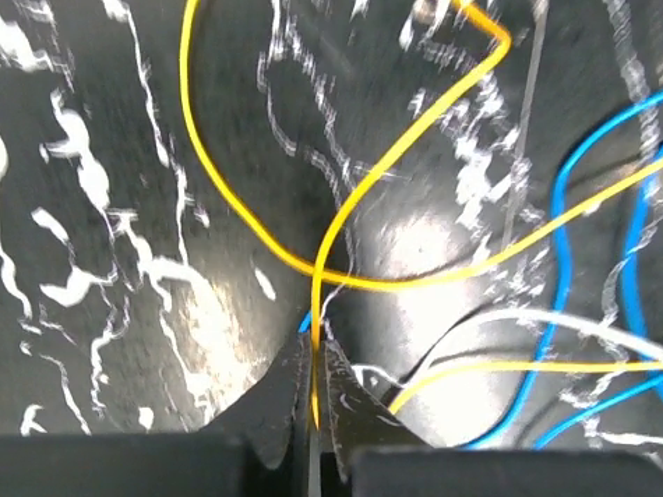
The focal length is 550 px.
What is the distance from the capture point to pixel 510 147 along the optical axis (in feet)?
0.540

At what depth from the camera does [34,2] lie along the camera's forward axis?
0.533ft

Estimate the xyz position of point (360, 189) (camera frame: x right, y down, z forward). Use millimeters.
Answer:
(9, -18, 166)

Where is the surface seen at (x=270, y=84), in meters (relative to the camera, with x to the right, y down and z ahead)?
(-0.018, -0.048, 0.164)

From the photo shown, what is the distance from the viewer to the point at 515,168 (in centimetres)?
16.5

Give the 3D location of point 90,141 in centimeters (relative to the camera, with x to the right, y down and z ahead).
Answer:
(-7.3, -3.2, 16.6)

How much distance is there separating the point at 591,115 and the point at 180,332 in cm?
14.1

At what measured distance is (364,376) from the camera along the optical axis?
0.361 ft

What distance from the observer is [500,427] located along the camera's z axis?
172 millimetres

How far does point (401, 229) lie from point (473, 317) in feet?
0.117

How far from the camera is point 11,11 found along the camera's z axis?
6.41 inches

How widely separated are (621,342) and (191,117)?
15.0 cm

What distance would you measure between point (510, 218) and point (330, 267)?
57 mm

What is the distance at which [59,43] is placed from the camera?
0.536 feet

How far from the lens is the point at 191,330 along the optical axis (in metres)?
0.170

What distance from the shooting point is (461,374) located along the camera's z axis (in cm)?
17.1

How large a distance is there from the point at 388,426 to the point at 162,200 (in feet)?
0.356

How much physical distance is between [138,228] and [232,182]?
0.033m
